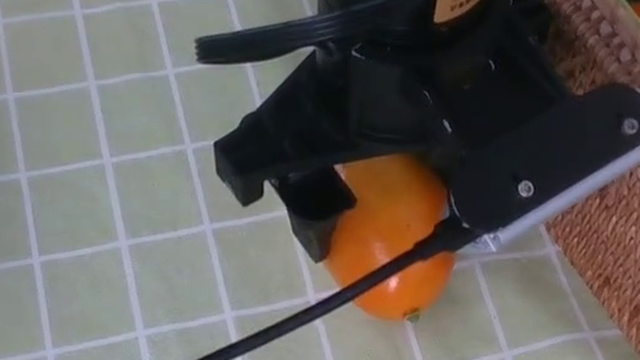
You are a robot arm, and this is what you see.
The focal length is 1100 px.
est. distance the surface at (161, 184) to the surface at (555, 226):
19.1cm
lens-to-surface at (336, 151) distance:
40.0cm
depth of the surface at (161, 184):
54.1cm
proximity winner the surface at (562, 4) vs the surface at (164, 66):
the surface at (562, 4)
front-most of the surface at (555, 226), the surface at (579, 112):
the surface at (579, 112)
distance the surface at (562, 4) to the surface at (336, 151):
12.4cm
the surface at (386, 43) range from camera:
35.9cm
